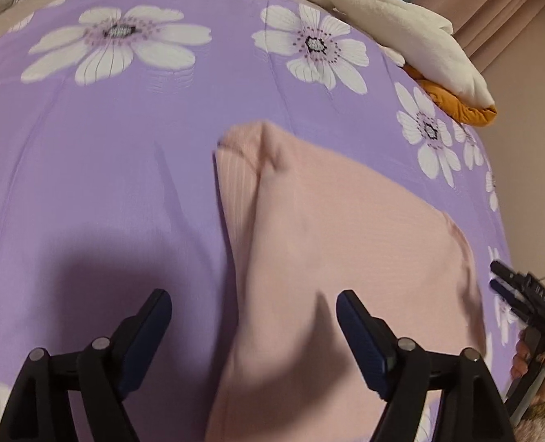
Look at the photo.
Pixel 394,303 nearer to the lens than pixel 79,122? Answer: No.
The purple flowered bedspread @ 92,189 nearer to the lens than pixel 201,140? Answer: Yes.
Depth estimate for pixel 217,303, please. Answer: Roughly 13.5 centimetres from the viewpoint.
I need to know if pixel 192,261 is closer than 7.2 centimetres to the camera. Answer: No.
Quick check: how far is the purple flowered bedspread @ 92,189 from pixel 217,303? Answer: About 10.5 centimetres, straight-line.
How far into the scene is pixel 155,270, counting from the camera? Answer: Maybe 12.6 centimetres.
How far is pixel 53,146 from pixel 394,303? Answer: Roughly 29.0 centimetres in a straight line.
